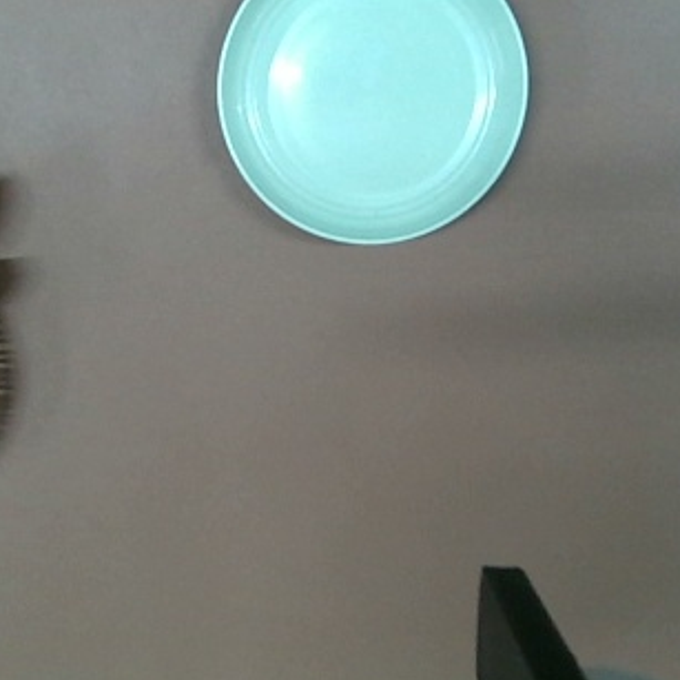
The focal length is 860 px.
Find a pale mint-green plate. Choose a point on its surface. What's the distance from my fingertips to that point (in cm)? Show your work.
Where the fingertips would meet: pixel (227, 615), depth ≈ 16.4 cm
Pale mint-green plate: pixel (371, 87), depth ≈ 57.0 cm
Forward = object depth - fingertip depth = 57.0 - 16.4 = 40.6 cm
Right of the fingertips ≈ 7.0 cm
Down from the fingertips ≈ -19.7 cm
Total distance = √(forward² + right² + down²) = √(40.6² + 7.0² + (-19.7)²) = 45.7 cm
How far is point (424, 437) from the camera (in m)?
0.62
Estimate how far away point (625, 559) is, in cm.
63.6
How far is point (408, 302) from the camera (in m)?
0.60
